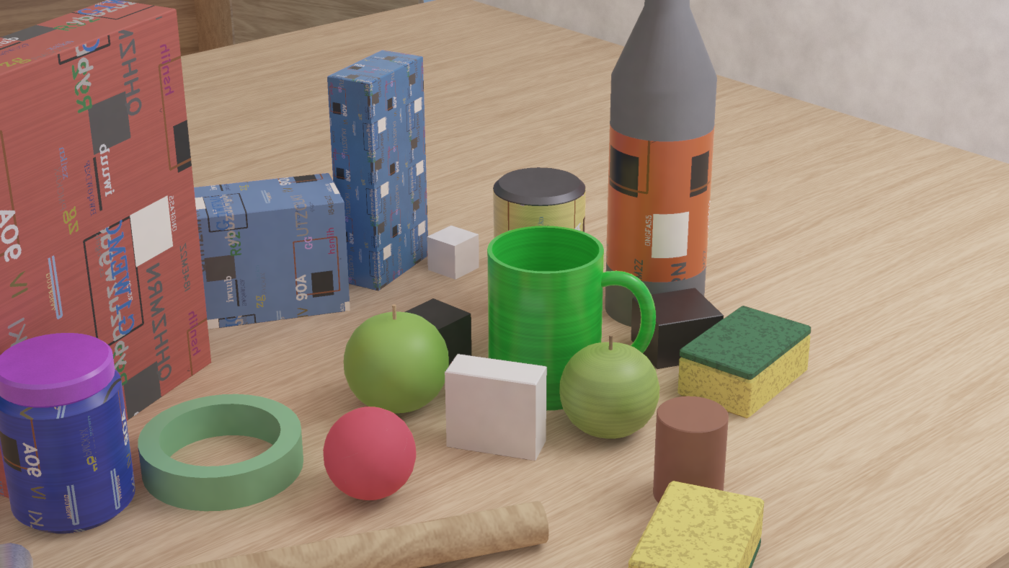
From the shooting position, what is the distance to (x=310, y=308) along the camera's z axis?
115.4 cm

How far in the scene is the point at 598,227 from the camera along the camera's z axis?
51.56 inches

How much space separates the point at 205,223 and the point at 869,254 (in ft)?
1.785

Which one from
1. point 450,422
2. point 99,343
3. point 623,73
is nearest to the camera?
point 99,343

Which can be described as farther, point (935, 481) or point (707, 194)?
point (707, 194)

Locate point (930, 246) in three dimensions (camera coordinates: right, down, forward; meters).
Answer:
(0.358, -0.032, 1.270)

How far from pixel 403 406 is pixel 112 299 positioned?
201 millimetres

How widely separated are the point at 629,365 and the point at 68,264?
1.170ft

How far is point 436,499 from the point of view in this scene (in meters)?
0.930

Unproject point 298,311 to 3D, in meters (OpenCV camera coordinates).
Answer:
(-0.157, 0.021, 1.152)

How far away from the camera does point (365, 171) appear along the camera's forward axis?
1156 mm

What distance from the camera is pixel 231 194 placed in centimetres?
113.8

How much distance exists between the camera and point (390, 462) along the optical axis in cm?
90.0

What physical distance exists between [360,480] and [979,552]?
1.195 ft

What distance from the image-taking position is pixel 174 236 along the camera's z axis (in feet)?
3.352

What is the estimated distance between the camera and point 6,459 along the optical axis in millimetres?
883

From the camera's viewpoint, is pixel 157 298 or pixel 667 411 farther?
pixel 157 298

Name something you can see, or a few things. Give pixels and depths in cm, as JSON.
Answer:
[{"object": "ball", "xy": [369, 453], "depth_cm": 89.6}, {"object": "cylinder", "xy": [690, 444], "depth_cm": 89.2}]
